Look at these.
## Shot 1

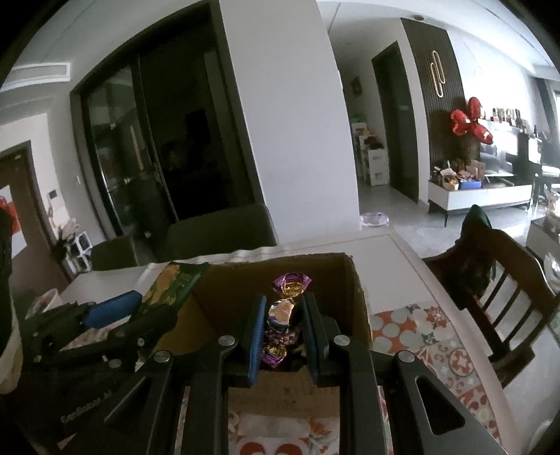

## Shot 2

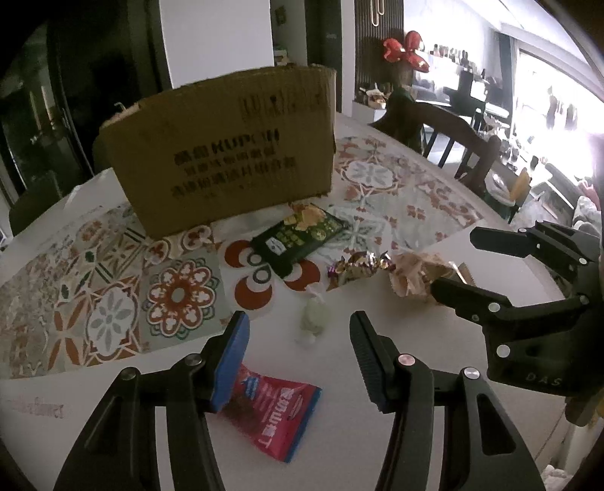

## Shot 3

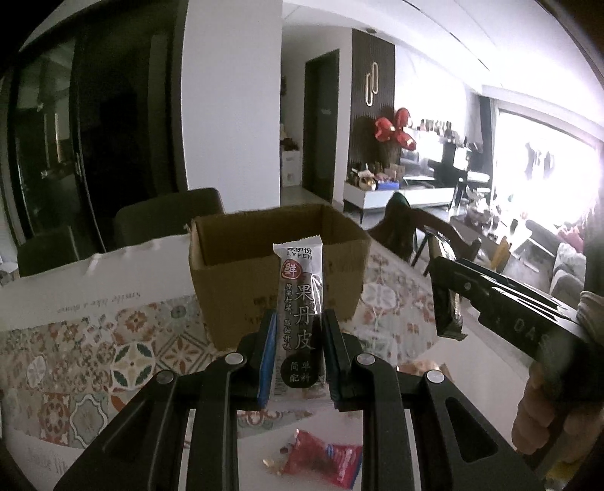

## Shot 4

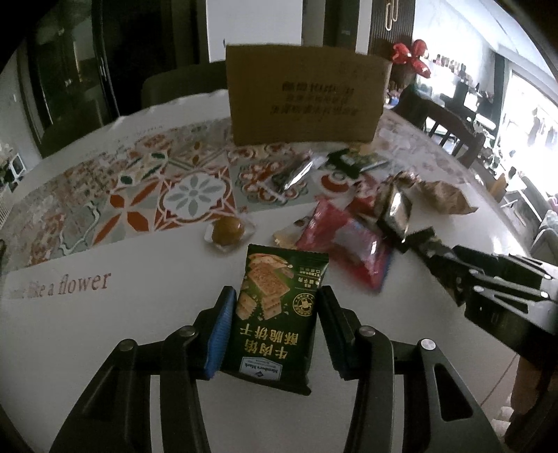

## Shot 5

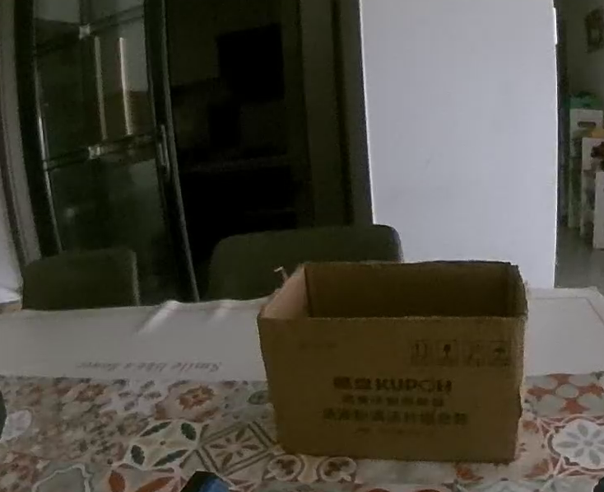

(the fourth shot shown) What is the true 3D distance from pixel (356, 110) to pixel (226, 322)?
It's about 31.5 cm.
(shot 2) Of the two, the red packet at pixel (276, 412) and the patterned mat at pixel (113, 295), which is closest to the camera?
the red packet
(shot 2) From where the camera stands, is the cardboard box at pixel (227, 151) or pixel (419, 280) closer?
Pixel (419, 280) is closest.
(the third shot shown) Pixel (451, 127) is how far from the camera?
I'd estimate 271.6 cm.
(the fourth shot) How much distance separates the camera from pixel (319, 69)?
It's about 20.6 cm away.
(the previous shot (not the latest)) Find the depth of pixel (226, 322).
That's 9.1 cm.
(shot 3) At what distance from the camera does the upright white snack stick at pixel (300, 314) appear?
I'd estimate 11.5 cm.
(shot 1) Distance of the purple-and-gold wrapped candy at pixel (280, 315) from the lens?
Estimated at 10.5 cm.
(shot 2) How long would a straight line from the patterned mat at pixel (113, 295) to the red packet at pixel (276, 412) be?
~20.9 cm
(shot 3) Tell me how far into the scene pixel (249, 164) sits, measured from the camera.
I'd say 132.4 cm.
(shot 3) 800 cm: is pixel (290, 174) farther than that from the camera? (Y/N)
N
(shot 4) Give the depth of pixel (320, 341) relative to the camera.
About 13.1 cm.
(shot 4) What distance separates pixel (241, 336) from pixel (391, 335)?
Approximately 11.1 cm.
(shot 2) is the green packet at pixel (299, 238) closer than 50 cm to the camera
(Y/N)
Y
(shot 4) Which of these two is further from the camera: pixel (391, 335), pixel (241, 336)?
Pixel (391, 335) is the more distant one.
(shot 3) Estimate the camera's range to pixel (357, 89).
Around 198.3 cm.
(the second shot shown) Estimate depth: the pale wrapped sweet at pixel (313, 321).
Roughly 17.0 cm.
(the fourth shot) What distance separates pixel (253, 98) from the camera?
Pixel (253, 98) sits about 23.1 cm away.
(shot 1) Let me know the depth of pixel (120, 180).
Roughly 137.5 cm from the viewpoint.
